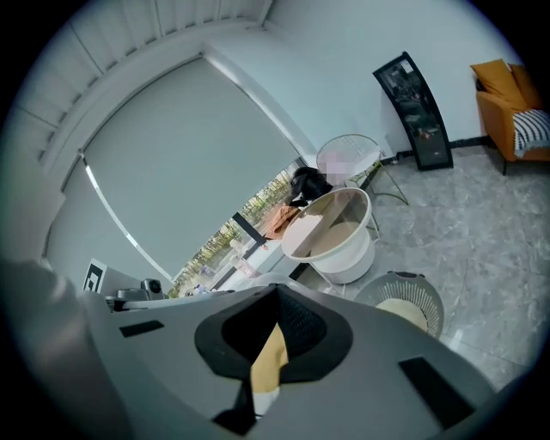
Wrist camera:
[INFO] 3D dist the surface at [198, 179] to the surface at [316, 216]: 102.6 centimeters
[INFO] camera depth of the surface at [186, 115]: 84.7 centimeters
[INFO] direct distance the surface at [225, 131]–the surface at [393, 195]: 169.6 centimeters
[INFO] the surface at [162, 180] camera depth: 85.5 centimeters
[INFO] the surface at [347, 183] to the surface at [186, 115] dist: 162.9 centimeters
